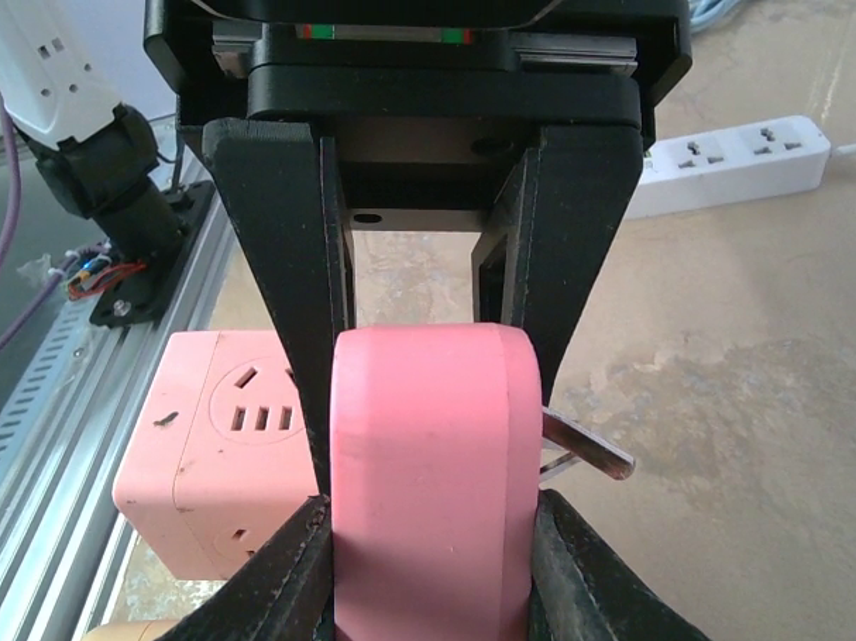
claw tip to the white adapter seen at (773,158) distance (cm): 39.1
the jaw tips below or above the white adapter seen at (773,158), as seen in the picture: below
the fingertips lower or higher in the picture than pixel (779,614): higher
